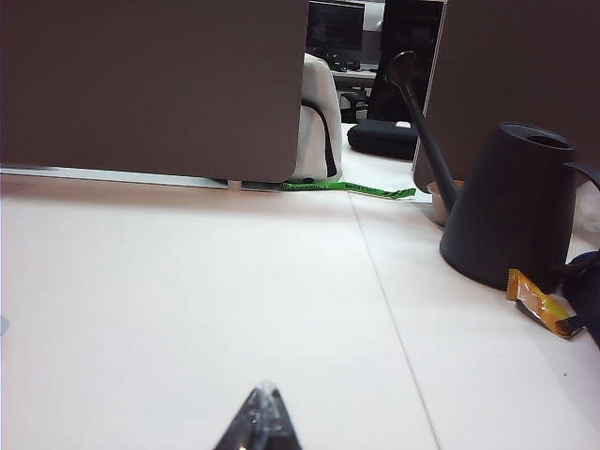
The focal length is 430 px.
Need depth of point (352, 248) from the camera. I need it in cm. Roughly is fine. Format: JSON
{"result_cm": 56}
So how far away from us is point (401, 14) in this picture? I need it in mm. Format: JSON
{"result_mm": 2661}
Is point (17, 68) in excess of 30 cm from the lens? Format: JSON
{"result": true}
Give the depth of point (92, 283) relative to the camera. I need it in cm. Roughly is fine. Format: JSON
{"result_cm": 44}
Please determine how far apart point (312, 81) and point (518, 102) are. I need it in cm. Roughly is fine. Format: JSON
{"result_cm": 33}
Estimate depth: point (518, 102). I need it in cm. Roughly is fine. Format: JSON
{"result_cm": 67}
